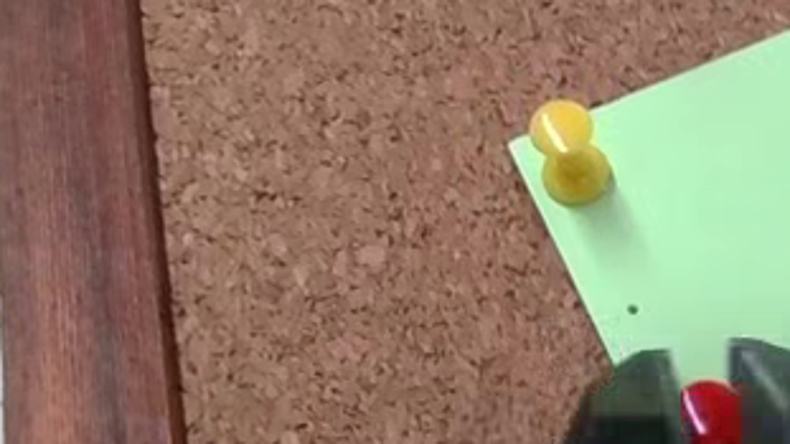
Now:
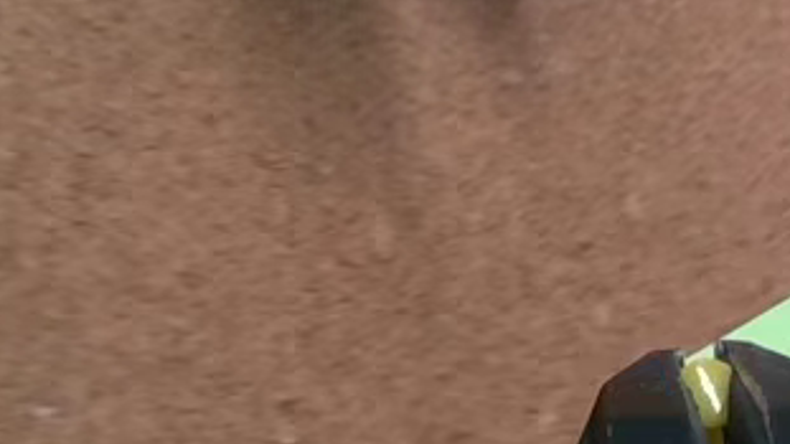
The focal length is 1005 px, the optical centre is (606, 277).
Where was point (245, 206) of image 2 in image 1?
out of view
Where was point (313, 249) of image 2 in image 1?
out of view
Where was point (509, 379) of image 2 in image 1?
out of view
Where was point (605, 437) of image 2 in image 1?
on the gripper
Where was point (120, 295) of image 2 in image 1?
out of view
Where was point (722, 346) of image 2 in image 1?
on the gripper
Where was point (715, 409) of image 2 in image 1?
on the gripper
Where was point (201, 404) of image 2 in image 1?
out of view
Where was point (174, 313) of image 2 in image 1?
out of view
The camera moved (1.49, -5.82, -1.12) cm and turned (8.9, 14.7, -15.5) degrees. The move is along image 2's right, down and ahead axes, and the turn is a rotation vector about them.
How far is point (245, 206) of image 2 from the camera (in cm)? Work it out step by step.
In image 1: out of view, so can't triangulate
Depth: about 16.5 cm
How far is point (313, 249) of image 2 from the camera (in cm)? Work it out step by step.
In image 1: out of view, so can't triangulate
Depth: about 16.6 cm
